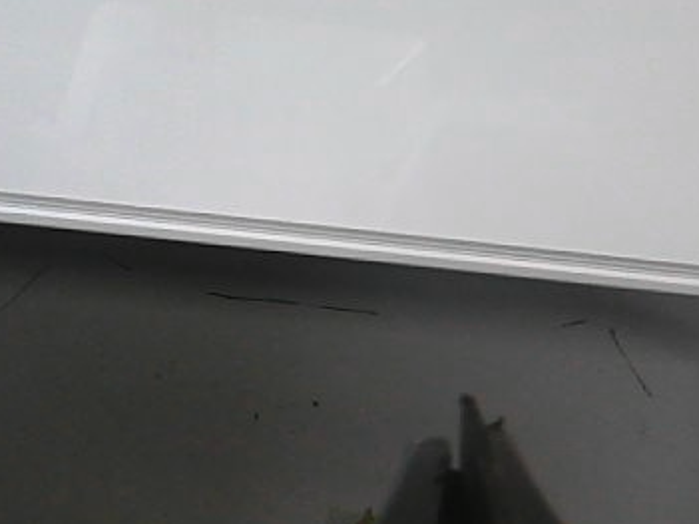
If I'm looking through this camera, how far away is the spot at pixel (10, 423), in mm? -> 1144 mm or so.
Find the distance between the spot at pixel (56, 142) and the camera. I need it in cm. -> I'd estimate 47 cm.
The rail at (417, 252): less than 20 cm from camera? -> No.
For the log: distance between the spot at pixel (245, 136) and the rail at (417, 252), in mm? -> roughly 95 mm
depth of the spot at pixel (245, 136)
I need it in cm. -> Roughly 45 cm.
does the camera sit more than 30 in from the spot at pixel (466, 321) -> Yes.
